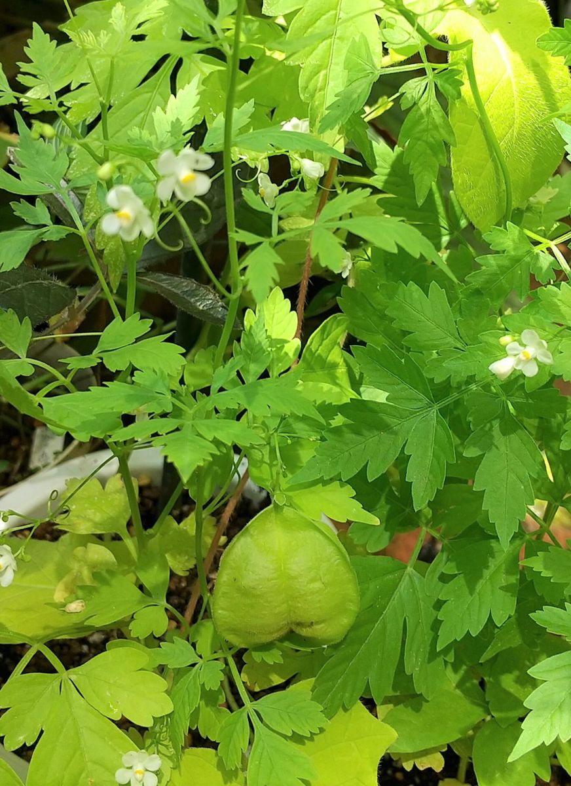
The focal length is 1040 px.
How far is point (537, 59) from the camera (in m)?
0.229
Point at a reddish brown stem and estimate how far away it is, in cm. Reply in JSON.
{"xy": [308, 252], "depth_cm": 24.9}
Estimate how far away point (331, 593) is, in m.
0.212
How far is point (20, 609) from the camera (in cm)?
24.5
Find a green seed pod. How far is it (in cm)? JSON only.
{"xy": [285, 582], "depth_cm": 21.0}
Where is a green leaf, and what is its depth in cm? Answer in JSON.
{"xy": [381, 638], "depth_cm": 22.6}
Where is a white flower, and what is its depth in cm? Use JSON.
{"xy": [523, 356], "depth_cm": 19.5}
